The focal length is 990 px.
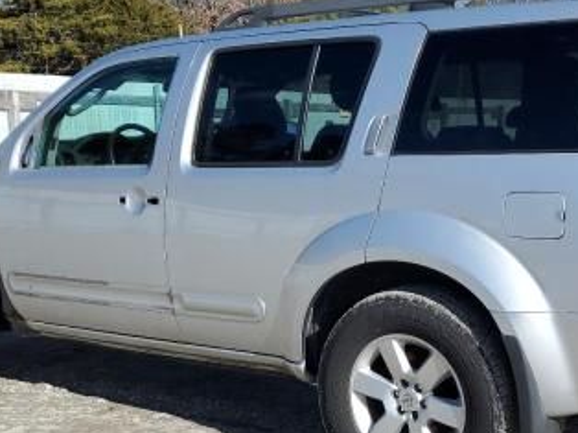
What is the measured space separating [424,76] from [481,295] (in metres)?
0.93

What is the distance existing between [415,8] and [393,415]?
1748 mm

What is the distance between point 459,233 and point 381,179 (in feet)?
1.40

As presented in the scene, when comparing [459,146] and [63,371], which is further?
[63,371]

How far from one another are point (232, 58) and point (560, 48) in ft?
5.34

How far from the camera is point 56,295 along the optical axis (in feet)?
17.0

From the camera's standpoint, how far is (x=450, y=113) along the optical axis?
381 centimetres

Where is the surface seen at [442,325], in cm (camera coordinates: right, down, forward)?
(57, 41, 365)

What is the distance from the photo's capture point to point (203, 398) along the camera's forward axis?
5602 mm

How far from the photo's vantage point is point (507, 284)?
3.50 metres

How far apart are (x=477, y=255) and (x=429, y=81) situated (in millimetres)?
763

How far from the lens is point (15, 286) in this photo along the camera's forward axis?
544cm

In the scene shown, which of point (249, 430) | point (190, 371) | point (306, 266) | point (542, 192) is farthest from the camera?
point (190, 371)

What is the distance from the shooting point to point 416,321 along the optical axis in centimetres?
371

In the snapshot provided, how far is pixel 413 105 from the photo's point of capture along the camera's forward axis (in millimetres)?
3899

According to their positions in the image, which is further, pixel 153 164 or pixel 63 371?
pixel 63 371

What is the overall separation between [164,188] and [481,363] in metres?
1.78

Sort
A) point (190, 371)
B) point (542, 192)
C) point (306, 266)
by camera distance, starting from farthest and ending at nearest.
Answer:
point (190, 371) → point (306, 266) → point (542, 192)

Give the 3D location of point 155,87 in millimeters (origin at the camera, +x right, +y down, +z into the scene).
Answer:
(-664, -645, 5027)

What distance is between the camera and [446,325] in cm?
364

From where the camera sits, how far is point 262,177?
4292mm

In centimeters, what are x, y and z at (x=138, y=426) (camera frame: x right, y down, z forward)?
(-76, 107, 510)

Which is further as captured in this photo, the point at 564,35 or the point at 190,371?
the point at 190,371
